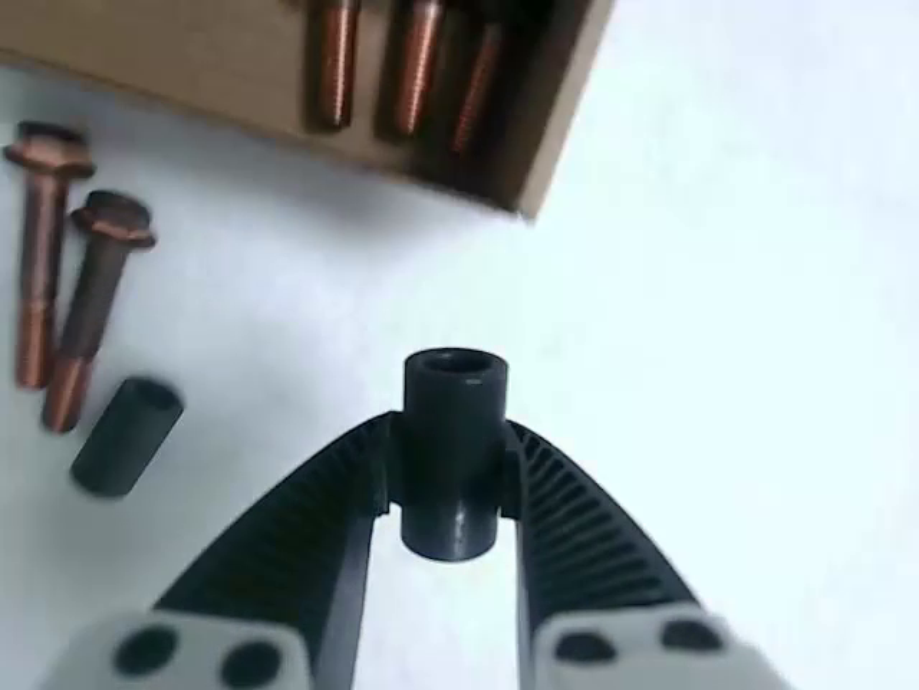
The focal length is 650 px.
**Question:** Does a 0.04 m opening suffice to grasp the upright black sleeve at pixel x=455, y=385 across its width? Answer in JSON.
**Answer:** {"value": true}

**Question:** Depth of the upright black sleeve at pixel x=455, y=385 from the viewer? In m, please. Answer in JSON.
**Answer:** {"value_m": 0.118}

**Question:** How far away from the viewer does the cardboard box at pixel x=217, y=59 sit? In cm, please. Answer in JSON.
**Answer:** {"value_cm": 16.3}

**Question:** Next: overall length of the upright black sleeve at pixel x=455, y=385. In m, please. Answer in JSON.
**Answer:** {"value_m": 0.042}

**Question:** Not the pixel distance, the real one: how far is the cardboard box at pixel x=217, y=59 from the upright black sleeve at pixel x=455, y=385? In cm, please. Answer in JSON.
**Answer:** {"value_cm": 10.9}

